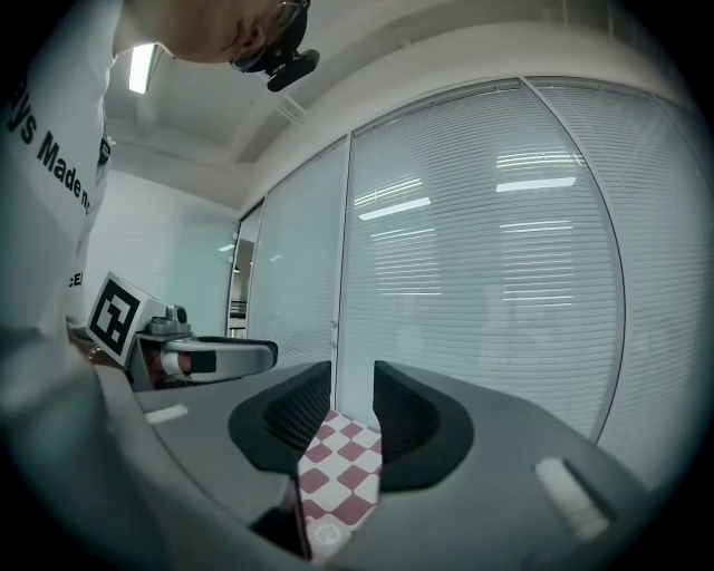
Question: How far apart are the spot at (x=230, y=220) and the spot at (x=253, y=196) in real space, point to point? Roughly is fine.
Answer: 61 cm

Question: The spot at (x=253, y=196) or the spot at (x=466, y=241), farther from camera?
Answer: The spot at (x=253, y=196)

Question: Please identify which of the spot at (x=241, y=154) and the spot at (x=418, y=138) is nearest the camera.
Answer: The spot at (x=418, y=138)

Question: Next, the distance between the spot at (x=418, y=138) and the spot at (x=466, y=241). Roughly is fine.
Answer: 60 cm

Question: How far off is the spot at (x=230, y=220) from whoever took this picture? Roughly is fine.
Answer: 212 cm

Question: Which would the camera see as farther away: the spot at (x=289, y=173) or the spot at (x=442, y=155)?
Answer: The spot at (x=289, y=173)

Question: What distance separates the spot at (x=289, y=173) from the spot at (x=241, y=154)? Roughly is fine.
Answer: 179 cm

